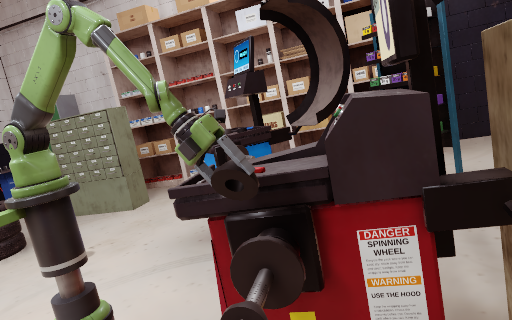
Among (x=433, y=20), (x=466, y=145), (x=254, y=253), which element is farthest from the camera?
(x=466, y=145)

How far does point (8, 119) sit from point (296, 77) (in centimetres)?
556.4

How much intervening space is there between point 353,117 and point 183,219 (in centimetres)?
53.1

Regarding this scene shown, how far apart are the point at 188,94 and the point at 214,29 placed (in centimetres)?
116.6

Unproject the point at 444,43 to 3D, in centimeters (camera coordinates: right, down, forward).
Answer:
(116.4, -71.9, 226.7)

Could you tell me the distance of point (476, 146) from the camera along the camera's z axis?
4.375 m

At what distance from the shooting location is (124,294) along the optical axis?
239.3cm

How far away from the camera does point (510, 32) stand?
809mm

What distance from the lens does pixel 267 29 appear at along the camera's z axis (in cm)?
511.0

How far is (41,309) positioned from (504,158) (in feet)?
8.906

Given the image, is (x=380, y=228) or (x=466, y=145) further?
(x=466, y=145)

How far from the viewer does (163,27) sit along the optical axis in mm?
5655

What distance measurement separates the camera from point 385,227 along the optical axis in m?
0.907

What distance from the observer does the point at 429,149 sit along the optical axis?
0.823m

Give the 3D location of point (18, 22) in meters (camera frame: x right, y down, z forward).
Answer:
(-4.274, -2.474, 6.610)

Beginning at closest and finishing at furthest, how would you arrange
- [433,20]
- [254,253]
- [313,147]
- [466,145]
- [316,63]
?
[254,253]
[313,147]
[433,20]
[316,63]
[466,145]

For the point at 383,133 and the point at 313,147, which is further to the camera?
the point at 313,147

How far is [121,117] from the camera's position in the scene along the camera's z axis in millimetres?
4708

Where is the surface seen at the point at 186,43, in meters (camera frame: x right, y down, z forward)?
(-0.998, -1.673, 5.274)

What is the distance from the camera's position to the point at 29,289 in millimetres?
2799

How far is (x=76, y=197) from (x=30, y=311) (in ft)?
8.929

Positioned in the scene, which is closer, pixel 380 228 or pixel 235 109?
pixel 380 228

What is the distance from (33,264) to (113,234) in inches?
28.98
